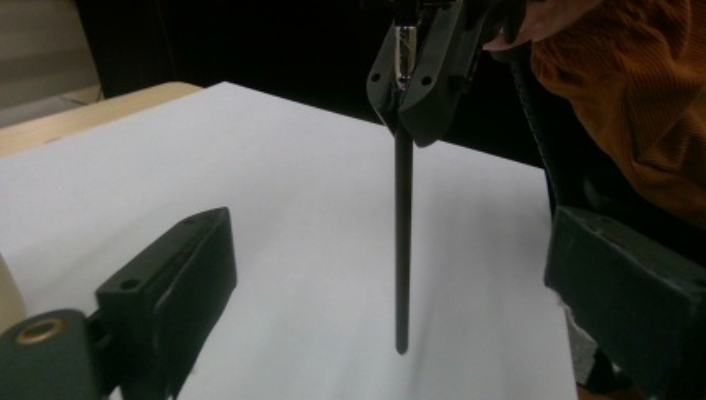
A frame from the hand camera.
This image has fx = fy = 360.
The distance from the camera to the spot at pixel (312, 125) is 49 cm.
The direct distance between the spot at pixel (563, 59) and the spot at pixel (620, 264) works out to 21 cm.
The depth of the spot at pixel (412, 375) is 21 cm.
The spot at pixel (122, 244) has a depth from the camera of 26 cm.
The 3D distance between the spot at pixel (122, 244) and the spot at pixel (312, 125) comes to 28 cm.
